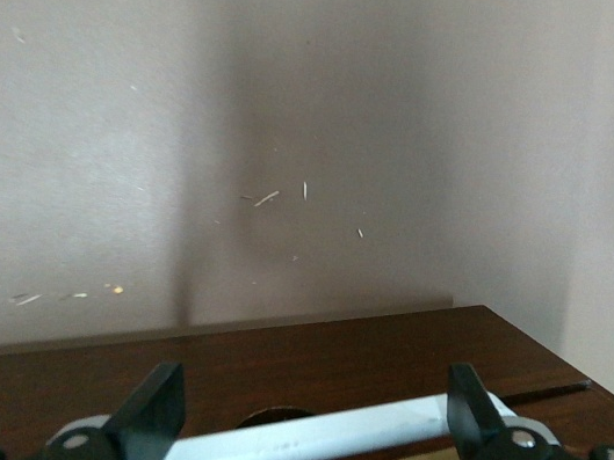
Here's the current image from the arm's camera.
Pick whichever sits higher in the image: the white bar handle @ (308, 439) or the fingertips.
the fingertips
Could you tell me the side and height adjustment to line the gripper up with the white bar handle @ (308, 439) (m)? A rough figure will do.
left 0.00 meters, down 0.01 meters
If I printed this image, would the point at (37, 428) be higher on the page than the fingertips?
no
